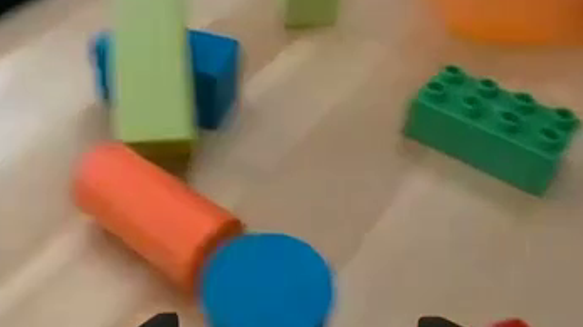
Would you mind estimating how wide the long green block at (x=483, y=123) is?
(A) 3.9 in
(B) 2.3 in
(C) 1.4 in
(C) 1.4 in
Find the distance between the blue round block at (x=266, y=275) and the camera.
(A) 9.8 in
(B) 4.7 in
(B) 4.7 in
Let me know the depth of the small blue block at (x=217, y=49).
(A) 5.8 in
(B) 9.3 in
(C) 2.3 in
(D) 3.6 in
(B) 9.3 in
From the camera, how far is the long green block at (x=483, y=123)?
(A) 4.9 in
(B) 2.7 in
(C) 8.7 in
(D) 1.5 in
(C) 8.7 in
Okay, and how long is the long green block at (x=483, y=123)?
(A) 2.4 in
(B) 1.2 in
(A) 2.4 in
